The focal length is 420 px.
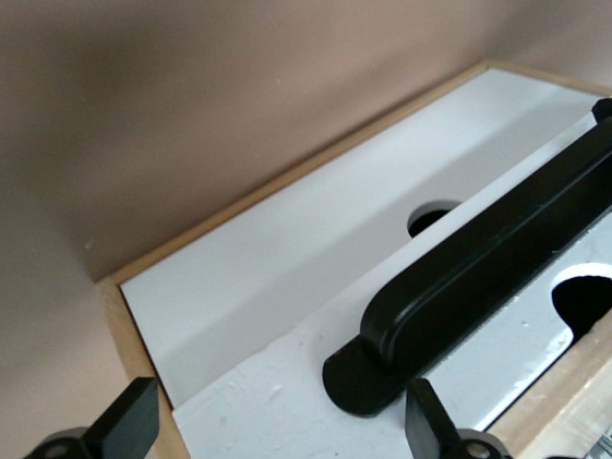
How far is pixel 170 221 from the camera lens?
0.873 ft

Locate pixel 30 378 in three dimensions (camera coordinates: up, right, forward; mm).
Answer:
(-93, -171, 262)

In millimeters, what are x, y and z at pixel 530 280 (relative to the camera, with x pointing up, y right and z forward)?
(-26, 112, 208)

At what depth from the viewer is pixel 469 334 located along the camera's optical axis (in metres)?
0.196

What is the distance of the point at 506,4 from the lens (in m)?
0.345

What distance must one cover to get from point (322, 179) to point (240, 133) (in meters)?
0.065

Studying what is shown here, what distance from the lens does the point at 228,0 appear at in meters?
0.222

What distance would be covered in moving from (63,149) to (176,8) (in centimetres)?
9.1

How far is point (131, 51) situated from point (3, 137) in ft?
0.234

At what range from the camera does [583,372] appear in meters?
0.176

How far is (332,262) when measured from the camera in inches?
9.49

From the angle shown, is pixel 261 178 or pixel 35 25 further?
pixel 261 178

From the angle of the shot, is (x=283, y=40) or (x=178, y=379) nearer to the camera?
(x=178, y=379)

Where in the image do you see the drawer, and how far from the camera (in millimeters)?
[319,255], 246 millimeters

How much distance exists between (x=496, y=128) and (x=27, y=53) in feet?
0.924

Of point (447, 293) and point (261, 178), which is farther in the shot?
point (261, 178)

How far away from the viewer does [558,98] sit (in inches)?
12.11

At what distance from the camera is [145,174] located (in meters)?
0.242
